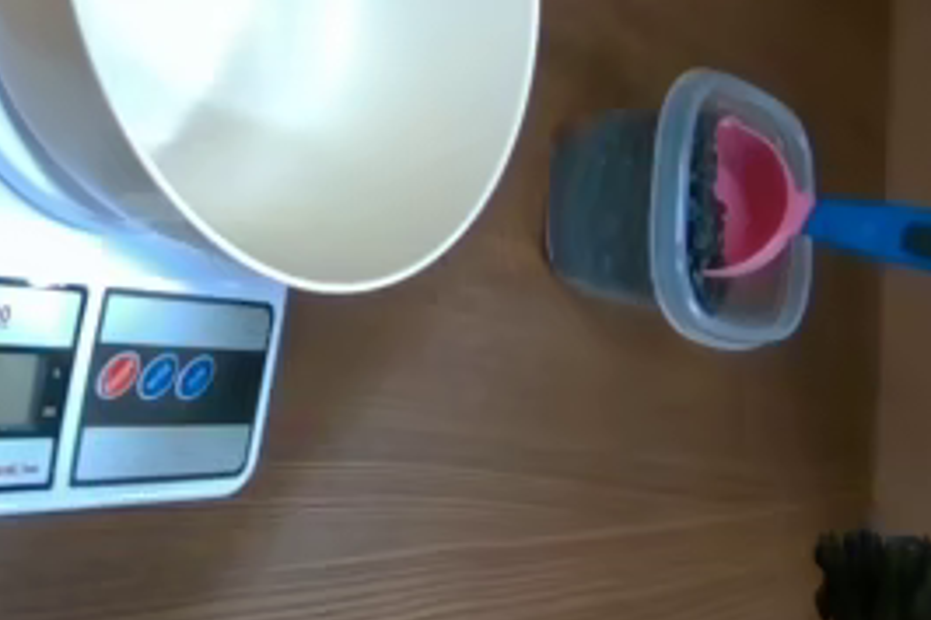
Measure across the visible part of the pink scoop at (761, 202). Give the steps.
Physical span ≈ 5.9 cm
Edge pixels: (757, 267), (766, 142)
Span in pixels = sqrt((766 - 757)^2 + (267 - 142)^2) = 125 px
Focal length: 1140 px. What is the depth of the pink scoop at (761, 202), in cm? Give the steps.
Depth = focal length * physical span / span in pixels = 1140 * 5.9 / 125 = 53.8 cm
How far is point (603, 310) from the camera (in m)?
0.567
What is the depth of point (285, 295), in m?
0.363
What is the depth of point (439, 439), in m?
0.464
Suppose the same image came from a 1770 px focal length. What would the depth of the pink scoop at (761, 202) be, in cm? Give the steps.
Depth = focal length * physical span / span in pixels = 1770 * 5.9 / 125 = 83.5 cm
